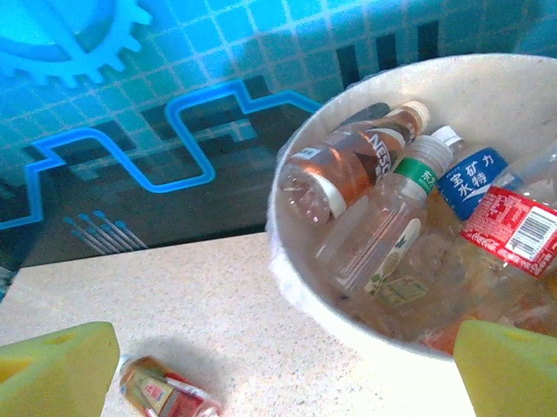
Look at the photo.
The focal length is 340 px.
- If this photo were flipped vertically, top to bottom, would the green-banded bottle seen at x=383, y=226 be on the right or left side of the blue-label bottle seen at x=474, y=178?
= left
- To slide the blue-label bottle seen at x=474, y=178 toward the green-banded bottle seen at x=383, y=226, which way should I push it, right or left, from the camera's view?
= left
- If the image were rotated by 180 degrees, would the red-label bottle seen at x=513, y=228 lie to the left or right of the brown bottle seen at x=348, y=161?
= left
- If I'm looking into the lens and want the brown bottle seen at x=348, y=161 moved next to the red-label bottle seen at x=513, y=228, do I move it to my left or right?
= left
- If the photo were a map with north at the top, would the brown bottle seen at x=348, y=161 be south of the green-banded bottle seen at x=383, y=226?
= no
